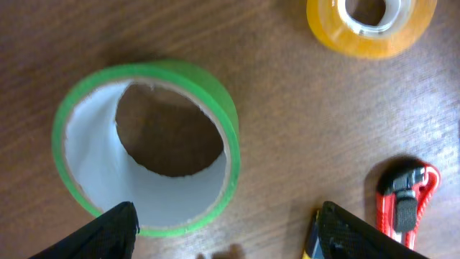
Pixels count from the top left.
[request] With a horizontal ruler's zero at the left edge of the photo, which has the larger reading, the yellow tape roll near [358, 39] or the green tape roll near [175, 74]?
[reply] the yellow tape roll
[request] Using pixel coordinates with the origin at the top-left corner, does the yellow tape roll near [358, 39] have a larger x value than the green tape roll near [175, 74]?
[reply] yes
